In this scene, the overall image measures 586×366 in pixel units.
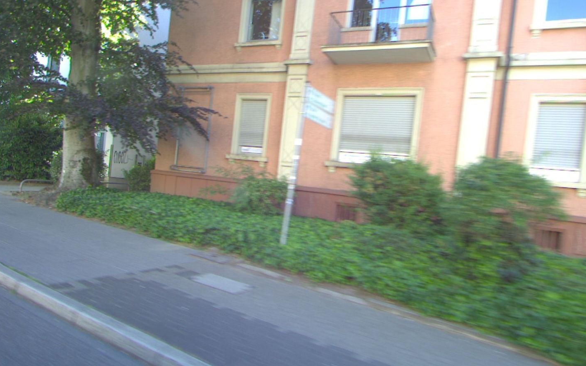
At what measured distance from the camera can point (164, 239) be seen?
330 inches

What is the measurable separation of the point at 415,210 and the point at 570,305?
3.19 metres

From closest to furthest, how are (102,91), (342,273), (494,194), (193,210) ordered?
(494,194) → (342,273) → (193,210) → (102,91)

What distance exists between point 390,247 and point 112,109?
9.60 metres

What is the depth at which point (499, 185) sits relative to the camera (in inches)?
202

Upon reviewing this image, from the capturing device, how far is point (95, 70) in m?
12.5

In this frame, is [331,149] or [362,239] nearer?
[362,239]

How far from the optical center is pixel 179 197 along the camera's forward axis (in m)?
13.5

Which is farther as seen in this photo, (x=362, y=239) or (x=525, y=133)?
(x=525, y=133)

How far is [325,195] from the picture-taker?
11768mm

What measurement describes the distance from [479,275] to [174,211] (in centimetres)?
665

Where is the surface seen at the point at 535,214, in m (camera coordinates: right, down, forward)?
(2.89, 0.37, 4.89)

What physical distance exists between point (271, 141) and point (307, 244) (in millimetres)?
7017

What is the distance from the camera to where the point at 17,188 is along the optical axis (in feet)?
56.0

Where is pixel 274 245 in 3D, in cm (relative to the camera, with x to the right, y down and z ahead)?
(-31, 102, 682)

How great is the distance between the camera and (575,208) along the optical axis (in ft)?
32.2

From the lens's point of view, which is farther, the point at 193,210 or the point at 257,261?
the point at 193,210

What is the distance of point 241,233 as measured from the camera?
7.33 metres

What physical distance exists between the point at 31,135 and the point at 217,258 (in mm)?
16012

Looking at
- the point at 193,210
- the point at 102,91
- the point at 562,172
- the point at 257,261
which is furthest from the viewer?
the point at 102,91

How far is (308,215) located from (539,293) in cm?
769

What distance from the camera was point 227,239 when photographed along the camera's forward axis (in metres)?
7.41

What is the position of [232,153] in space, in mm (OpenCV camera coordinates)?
(-2091, -972, 14021)
